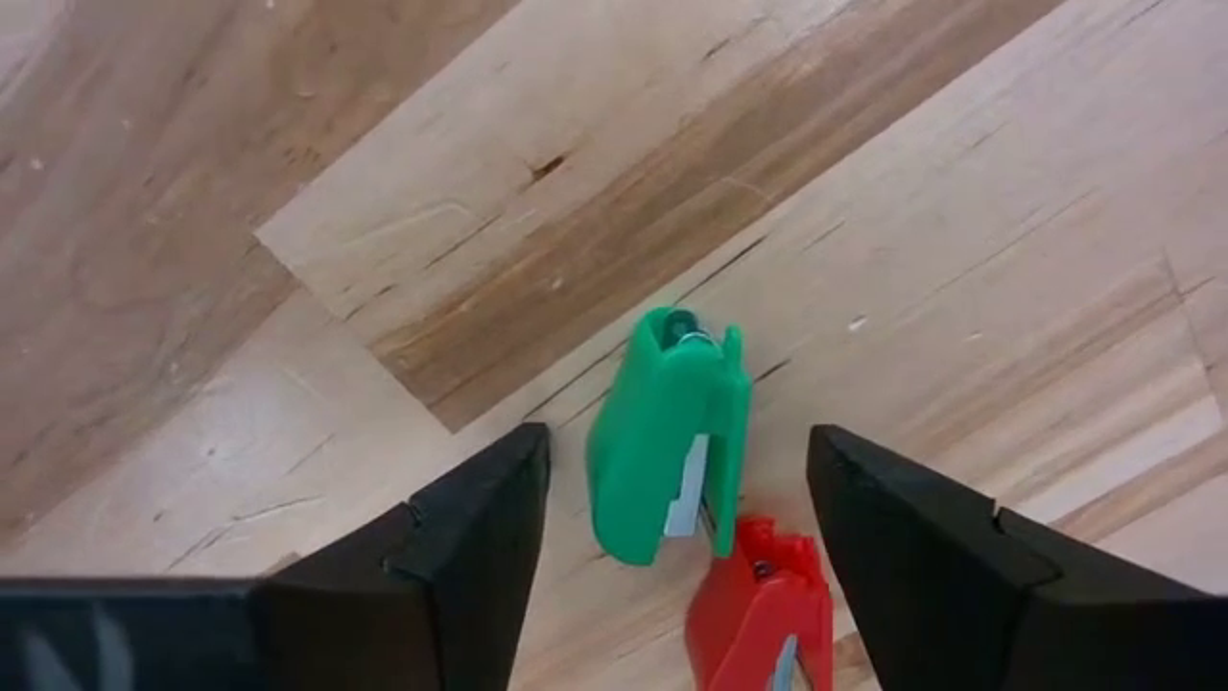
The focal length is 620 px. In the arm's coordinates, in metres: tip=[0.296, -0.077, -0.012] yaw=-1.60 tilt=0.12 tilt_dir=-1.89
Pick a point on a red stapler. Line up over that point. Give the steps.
Red stapler: at (760, 605)
Spot straight below the gripper: (675, 459)
Error right in the picture ≈ 0.010 m
Error up in the picture ≈ -0.017 m
Picture right, in the arm's axes = (cos(yaw), sin(yaw)) = (cos(-1.60), sin(-1.60)) = (-0.029, -1.000)
Picture up, in the arm's axes = (-sin(yaw), cos(yaw)) = (1.000, -0.029)
Move = error right × picture right + error up × picture up = 0.010 × (-0.029, -1.000) + (-0.017) × (1.000, -0.029) = (-0.017, -0.010) m
Goal = tip + move = (0.296, -0.077) + (-0.017, -0.010) = (0.279, -0.087) m
Distance to move = √((-0.017)² + (-0.010)²) = 0.01972 m
Lined up before the move (within 0.02 m)? 0.01972 < 0.02, so yes
